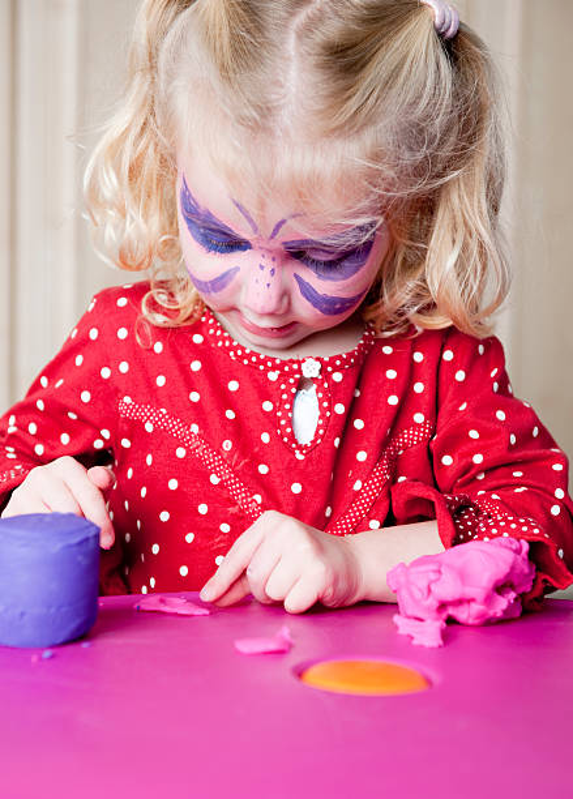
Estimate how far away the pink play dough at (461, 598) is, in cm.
75.2
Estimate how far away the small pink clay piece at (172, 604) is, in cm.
74.3
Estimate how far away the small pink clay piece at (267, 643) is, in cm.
64.9
